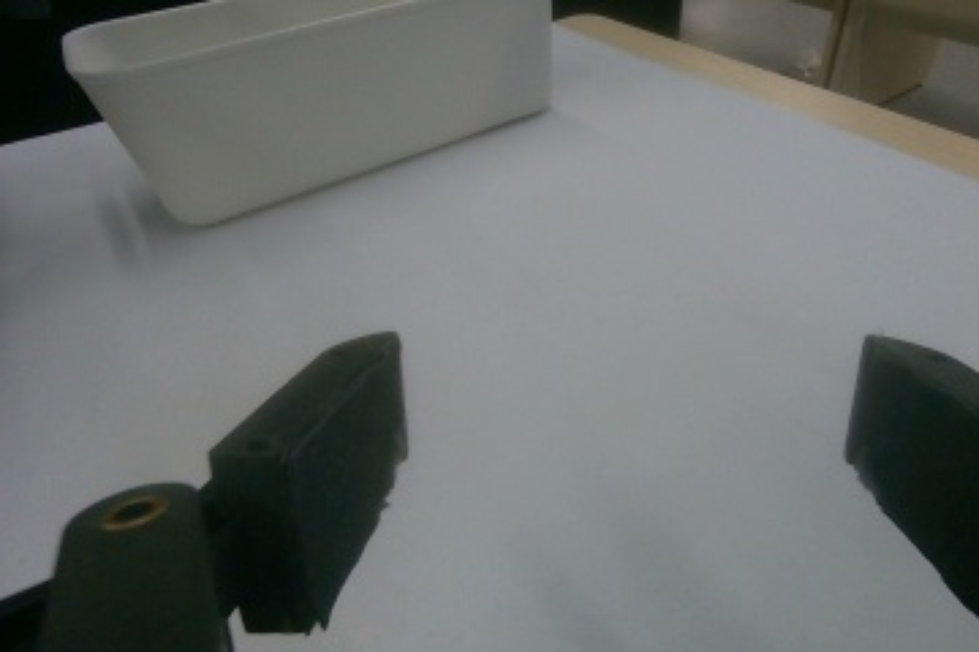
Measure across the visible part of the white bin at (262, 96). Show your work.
Physical size ~ 25.8 cm
Opposite edges: (116, 131), (548, 44)
Apparent size = sqrt((548 - 116)**2 + (131 - 44)**2) = 441 px
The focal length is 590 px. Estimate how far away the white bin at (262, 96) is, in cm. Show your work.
Depth = focal length * physical size / apparent size = 590 * 25.8 / 441 = 34.5 cm
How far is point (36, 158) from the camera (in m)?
0.426
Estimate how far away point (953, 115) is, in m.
1.895
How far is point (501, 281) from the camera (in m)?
0.301
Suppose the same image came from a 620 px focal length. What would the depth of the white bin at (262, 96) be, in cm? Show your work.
Depth = focal length * physical size / apparent size = 620 * 25.8 / 441 = 36.3 cm
